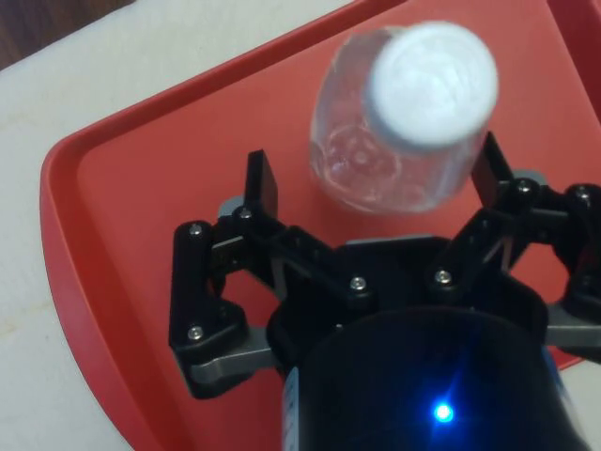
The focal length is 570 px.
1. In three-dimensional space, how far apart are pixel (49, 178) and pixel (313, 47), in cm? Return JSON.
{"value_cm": 18.6}
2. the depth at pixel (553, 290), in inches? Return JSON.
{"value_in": 14.4}
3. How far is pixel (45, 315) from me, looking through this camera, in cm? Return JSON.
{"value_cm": 38.4}
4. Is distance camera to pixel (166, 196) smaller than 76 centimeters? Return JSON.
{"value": true}
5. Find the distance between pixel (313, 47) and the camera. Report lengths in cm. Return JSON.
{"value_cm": 36.7}
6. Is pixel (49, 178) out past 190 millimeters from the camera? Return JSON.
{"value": true}
